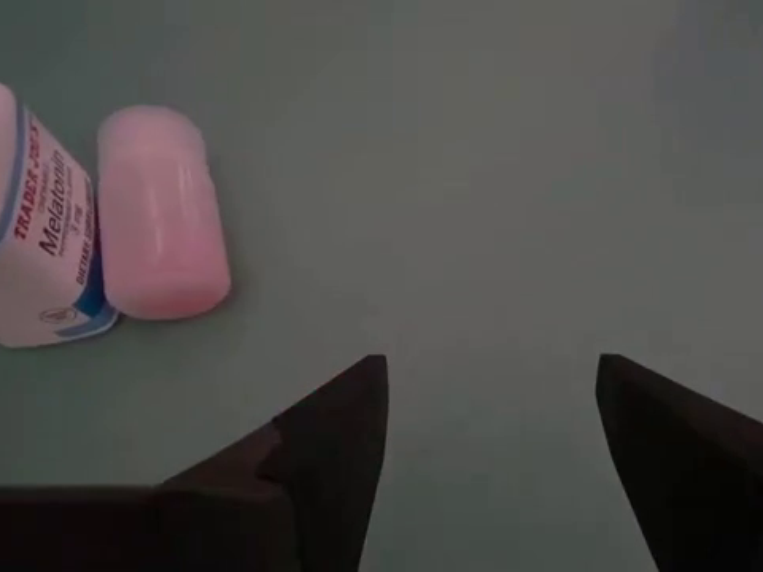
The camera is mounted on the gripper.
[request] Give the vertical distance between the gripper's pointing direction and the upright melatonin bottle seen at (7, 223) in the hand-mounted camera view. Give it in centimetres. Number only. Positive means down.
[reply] -3.0
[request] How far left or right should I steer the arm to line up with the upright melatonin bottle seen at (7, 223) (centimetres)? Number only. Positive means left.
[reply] 11.1
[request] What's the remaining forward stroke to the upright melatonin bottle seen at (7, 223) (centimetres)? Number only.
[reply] 1.8
